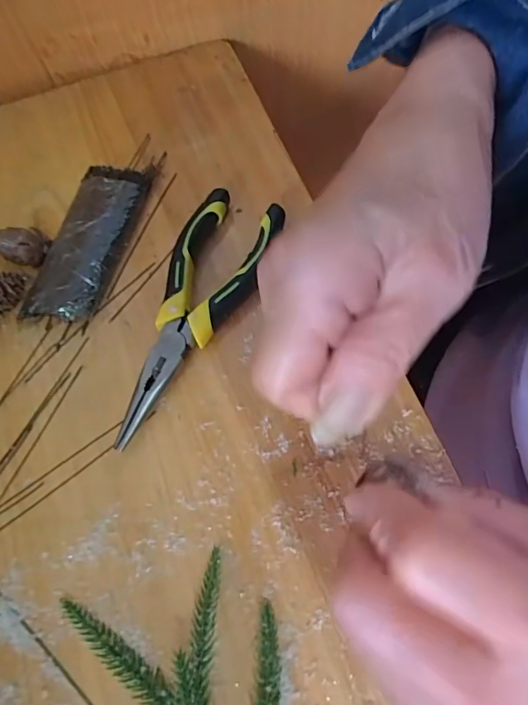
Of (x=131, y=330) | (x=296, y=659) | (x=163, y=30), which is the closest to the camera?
(x=296, y=659)

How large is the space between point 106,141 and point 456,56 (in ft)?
0.785

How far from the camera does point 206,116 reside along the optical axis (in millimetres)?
322

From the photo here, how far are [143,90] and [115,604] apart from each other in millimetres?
335

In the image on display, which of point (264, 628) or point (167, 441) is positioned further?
point (167, 441)

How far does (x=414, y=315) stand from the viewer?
135mm

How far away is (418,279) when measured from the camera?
13.2 centimetres

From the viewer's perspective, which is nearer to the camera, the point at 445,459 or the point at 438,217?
the point at 438,217

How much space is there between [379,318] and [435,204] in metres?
0.037

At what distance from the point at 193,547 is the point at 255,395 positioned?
0.264ft

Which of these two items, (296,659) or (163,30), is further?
(163,30)

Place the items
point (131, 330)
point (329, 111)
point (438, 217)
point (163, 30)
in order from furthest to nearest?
point (329, 111) → point (163, 30) → point (131, 330) → point (438, 217)

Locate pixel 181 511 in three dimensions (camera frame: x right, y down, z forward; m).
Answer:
(-0.041, 0.079, 0.221)

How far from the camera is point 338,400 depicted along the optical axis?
141mm

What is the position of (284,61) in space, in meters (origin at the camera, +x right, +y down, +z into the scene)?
(0.017, -0.249, 0.383)

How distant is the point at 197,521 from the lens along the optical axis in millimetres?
219

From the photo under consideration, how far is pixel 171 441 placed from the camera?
23.4 centimetres

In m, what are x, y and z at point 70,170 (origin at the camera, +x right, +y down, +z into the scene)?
(-0.132, -0.124, 0.305)

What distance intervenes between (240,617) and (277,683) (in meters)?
0.029

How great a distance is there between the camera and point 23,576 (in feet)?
0.702

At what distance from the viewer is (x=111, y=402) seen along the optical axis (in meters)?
0.244

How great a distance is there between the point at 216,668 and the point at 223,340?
156mm

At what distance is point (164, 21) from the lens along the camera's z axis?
32.9 cm
